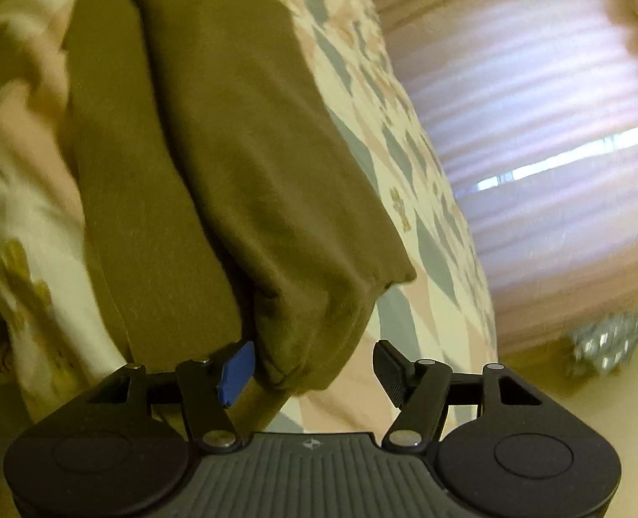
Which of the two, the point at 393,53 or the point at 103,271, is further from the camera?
the point at 393,53

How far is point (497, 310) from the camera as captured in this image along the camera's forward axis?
75.28 inches

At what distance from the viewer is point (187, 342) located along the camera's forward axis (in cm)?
12.1

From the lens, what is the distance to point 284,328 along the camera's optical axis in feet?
0.477

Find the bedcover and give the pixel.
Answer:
[420,251]

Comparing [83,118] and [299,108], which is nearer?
[83,118]

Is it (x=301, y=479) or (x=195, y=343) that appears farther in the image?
(x=195, y=343)

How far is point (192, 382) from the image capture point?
0.255ft

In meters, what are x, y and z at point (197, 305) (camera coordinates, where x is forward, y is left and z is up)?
(0.130, 0.054, -0.020)

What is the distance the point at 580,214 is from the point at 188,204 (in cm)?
219.8

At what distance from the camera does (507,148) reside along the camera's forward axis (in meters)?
1.587

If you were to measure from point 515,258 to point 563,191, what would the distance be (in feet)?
1.840

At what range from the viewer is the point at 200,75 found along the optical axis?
0.154 meters

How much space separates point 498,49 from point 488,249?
4.388ft

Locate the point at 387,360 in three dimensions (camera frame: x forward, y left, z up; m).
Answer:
(0.109, -0.025, -0.037)

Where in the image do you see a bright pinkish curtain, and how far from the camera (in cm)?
(525, 138), 150.7 cm

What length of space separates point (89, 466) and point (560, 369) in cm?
226.4

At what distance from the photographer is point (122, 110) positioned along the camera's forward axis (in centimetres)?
12.7

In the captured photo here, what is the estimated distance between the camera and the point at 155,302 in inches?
4.52
